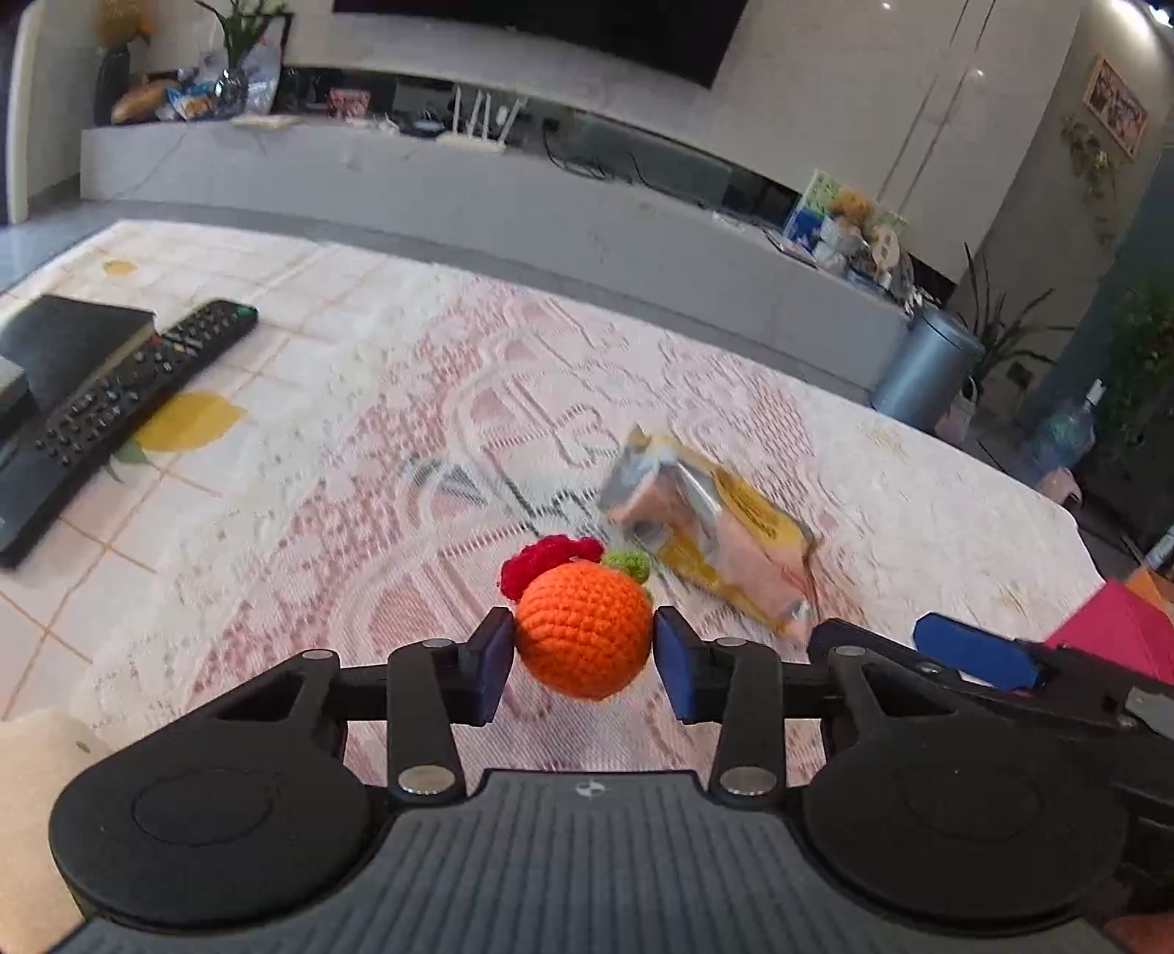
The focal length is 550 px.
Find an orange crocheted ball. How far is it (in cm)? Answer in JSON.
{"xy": [582, 630], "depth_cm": 12.9}
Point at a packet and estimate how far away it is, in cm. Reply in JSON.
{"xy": [720, 535], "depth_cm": 22.4}
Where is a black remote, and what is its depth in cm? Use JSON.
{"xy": [124, 410], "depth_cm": 19.5}
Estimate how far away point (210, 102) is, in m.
1.117
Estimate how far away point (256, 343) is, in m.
0.278
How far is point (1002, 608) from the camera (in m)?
0.324
